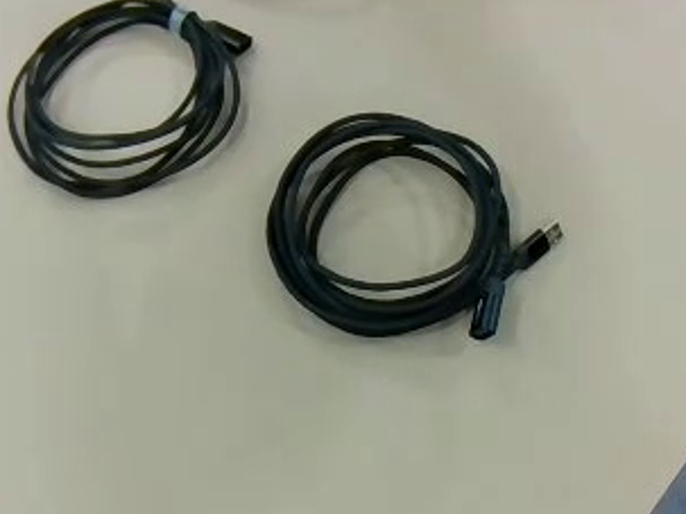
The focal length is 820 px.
### How far off is the table located at (573,431) from whoever took this picture? Reply in plain English.
Around 405 mm.

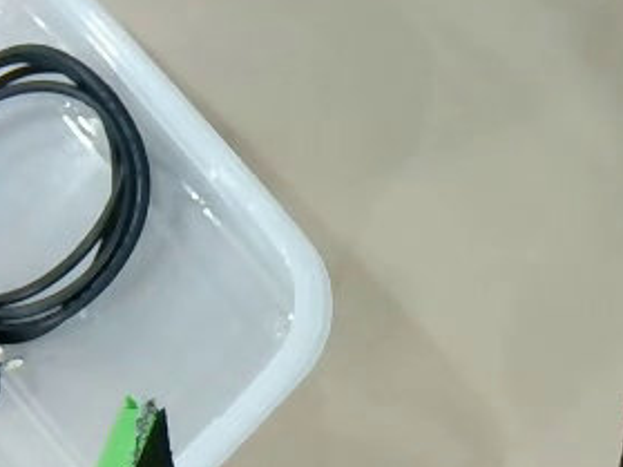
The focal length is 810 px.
### How far off is point (12,34) from whoever took this picture? Reply in plain English.
Around 444 mm.

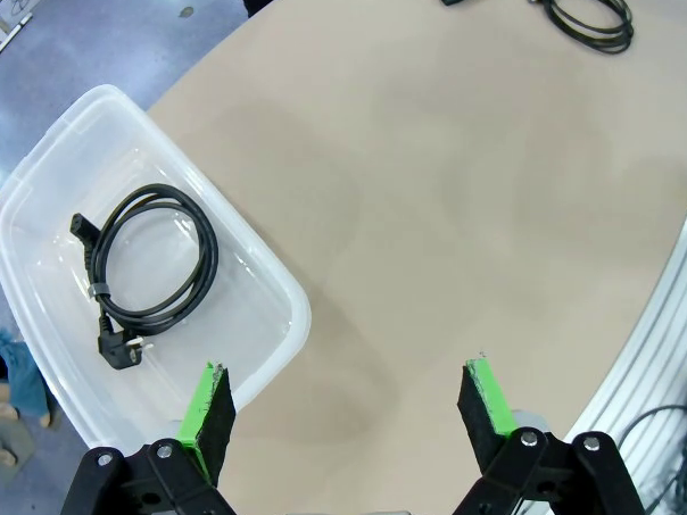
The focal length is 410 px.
### How far off is point (546,376) from whoever took this picture? Reply in plain English.
Around 353 mm.

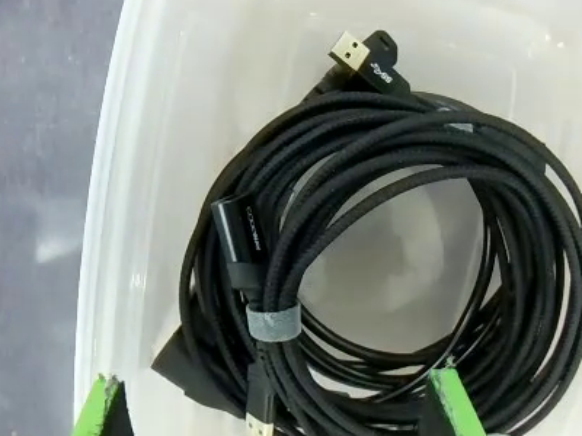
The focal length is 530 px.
### How far off is point (299,223) from whoever took this picture? Reply in plain English.
Around 183 mm.

